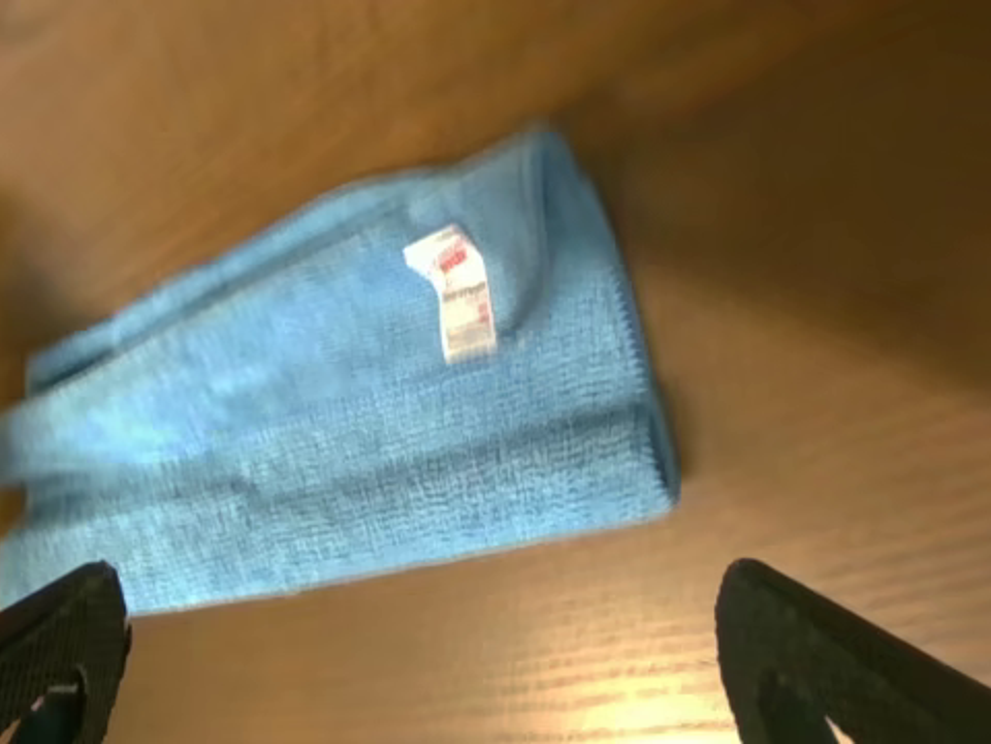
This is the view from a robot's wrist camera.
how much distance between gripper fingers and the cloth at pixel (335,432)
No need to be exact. 130 millimetres
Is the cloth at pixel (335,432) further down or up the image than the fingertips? up
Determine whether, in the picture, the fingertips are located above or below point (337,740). above
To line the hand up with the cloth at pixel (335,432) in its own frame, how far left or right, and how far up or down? left 26 millimetres, then down 40 millimetres
